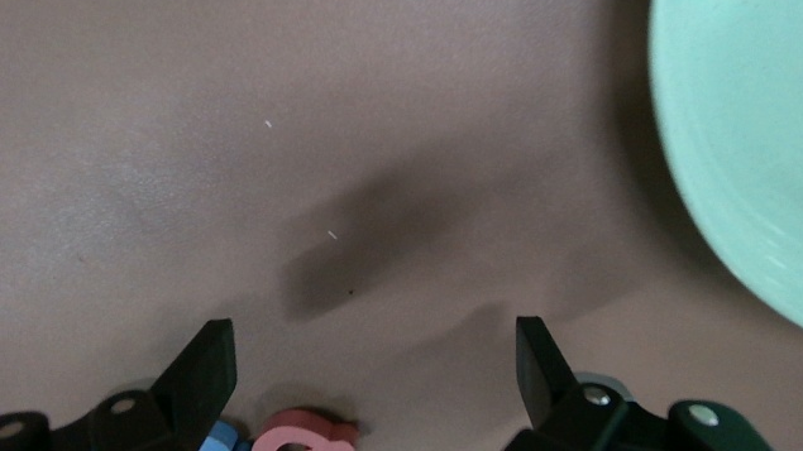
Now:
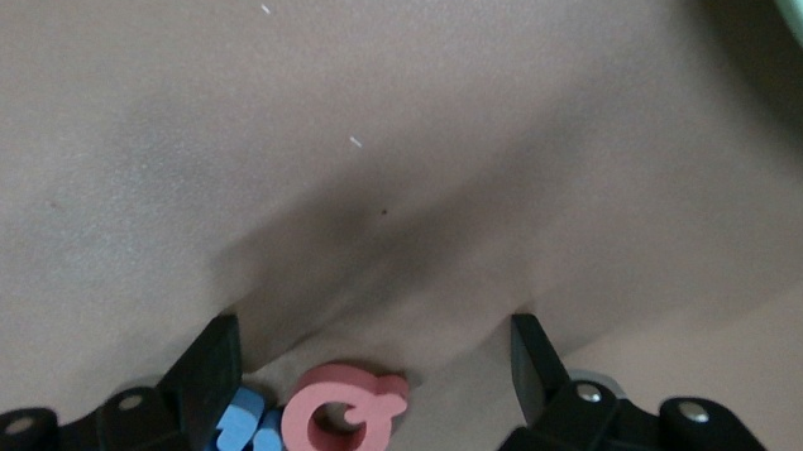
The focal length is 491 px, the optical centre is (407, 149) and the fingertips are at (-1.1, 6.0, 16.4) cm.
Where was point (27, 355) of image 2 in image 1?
[22, 360]
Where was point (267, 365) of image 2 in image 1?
[243, 401]
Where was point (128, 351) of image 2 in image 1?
[117, 361]
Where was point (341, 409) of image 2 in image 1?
[300, 448]
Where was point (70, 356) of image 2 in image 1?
[62, 362]
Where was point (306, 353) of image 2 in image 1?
[276, 397]
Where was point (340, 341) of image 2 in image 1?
[305, 392]
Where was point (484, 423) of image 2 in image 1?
out of view
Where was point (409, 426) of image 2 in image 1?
out of view
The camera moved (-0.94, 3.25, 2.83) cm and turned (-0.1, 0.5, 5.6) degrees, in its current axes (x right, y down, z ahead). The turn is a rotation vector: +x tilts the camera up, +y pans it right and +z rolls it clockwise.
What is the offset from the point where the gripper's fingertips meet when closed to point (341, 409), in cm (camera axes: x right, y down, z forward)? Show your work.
Same point in image 1: (300, 448)
Lens distortion: small
Corrected for the turn = (300, 448) rotated by (0.1, -0.5, -5.6) degrees = (325, 457)
Disparity in y = 457 - 409 = 48 px
Pixels from centre = 457 - 149 = 308 px
Depth = (focal length × move down - pixels from centre × move ahead) / disparity = (491 × 3.25 - 308 × 2.83) / 48 = (1595.75 - 871.64) / 48 = 724.11 / 48 = 15.1 cm
Right of the camera = (x - centre x) × depth / focal length = (341 - 407) × 15.1 / 491 = -2.0 cm
Down from the camera = (y - centre y) × depth / focal length = (409 - 149) × 15.1 / 491 = 8.0 cm
Offset = (right, down, depth) - fingertips = (-2.0, 8.0, 15.1) - (-1.1, 6.0, 16.4) = (-0.9, 2.0, -1.3) cm
If I closed now, would that point be between the fingertips? no
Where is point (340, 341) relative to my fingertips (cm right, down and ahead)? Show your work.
Same point in image 1: (305, 392)
Lens distortion: small
Corrected for the turn = (305, 392) rotated by (0.1, -0.5, -5.6) degrees = (325, 400)
Disparity in y = 400 - 341 = 59 px
Pixels from centre = 400 - 149 = 251 px
Depth = (focal length × move down - pixels from centre × move ahead) / disparity = (491 × 3.25 - 251 × 2.83) / 59 = (1595.75 - 710.33) / 59 = 885.42 / 59 = 15.0 cm
Right of the camera = (x - centre x) × depth / focal length = (340 - 407) × 15.0 / 491 = -2.0 cm
Down from the camera = (y - centre y) × depth / focal length = (341 - 149) × 15.0 / 491 = 5.9 cm
Offset = (right, down, depth) - fingertips = (-2.0, 5.9, 15.0) - (-1.1, 6.0, 16.4) = (-0.9, -0.1, -1.4) cm
If I closed now, would that point be between the fingertips? yes
